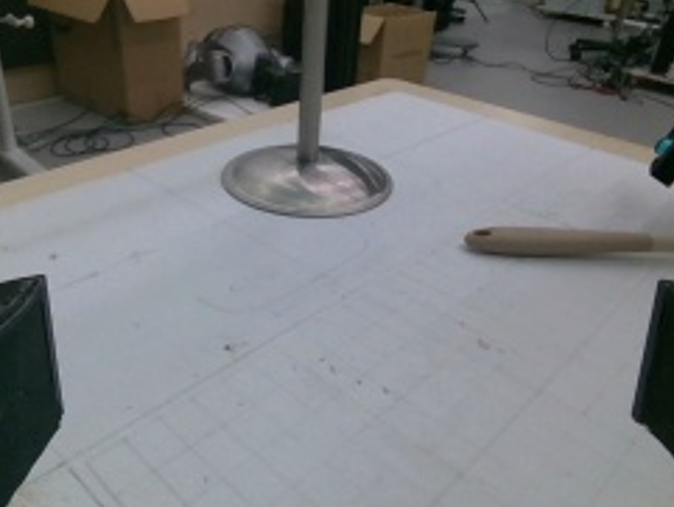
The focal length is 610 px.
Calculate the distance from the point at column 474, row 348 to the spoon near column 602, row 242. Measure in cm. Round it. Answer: Roughly 16cm in a straight line.
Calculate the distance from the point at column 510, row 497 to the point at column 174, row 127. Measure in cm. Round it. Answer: Roughly 227cm in a straight line.
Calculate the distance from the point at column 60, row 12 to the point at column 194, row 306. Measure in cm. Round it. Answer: Roughly 223cm in a straight line.
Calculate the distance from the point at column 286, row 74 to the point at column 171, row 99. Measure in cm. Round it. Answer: Roughly 48cm in a straight line.
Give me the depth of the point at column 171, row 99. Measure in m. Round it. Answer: It's 2.43m away.
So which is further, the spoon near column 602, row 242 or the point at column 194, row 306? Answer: The spoon near column 602, row 242, it's more distant.
